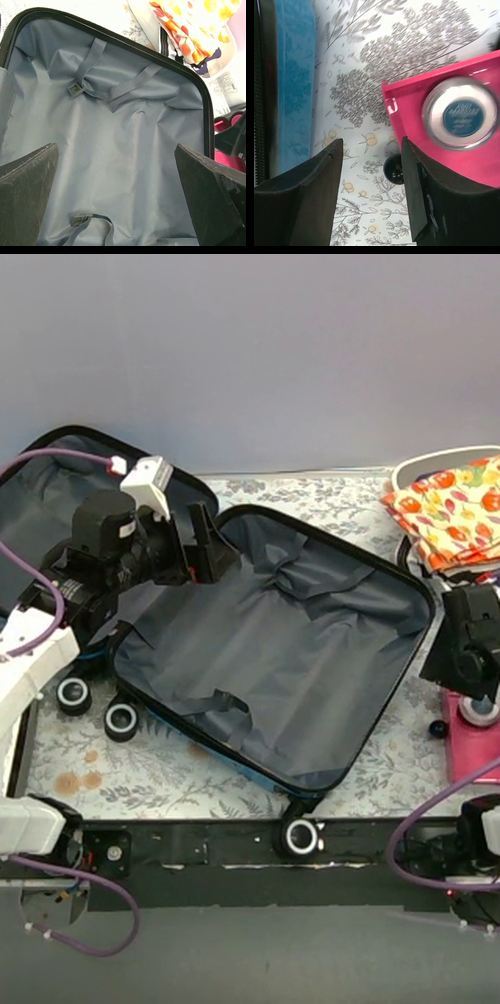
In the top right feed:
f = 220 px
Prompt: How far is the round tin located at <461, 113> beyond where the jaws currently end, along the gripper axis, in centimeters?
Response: 3.7cm.

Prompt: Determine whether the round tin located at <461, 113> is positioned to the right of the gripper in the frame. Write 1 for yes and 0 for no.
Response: 1

